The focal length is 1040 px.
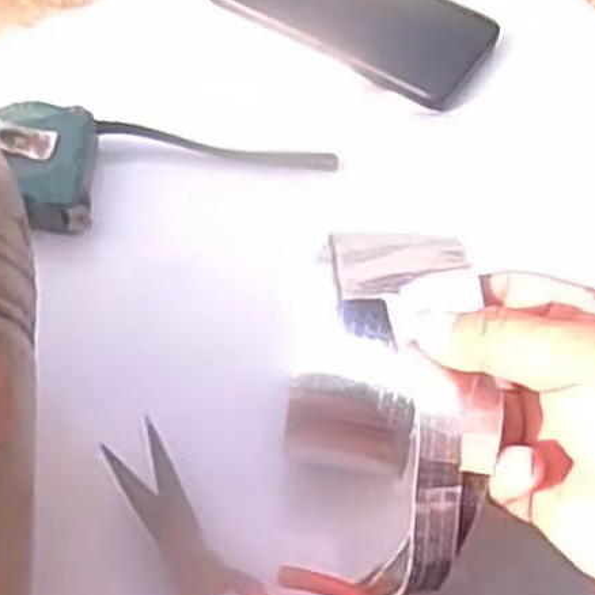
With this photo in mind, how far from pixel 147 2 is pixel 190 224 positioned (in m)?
0.157

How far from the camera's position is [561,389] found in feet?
1.102

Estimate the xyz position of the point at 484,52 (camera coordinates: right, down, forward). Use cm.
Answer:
(10.8, -14.2, 59.8)

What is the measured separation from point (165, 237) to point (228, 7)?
0.164 metres

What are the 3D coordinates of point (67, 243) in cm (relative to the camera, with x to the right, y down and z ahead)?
(-11.5, -2.7, 52.1)

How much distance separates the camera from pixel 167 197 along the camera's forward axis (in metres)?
0.540

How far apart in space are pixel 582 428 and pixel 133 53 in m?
0.356

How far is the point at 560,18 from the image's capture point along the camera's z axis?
0.619 m

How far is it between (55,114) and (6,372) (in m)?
0.242

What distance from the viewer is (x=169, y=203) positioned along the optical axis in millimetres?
539

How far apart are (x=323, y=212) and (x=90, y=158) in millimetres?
124

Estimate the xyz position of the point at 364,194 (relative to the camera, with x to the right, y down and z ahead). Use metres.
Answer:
(0.035, -0.054, 0.548)

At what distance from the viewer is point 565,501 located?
355 millimetres

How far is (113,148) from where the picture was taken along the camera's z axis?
1.792ft

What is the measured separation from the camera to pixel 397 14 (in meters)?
0.613

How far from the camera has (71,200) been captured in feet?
1.673

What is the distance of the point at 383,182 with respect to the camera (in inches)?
21.70

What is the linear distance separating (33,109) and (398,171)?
193 mm
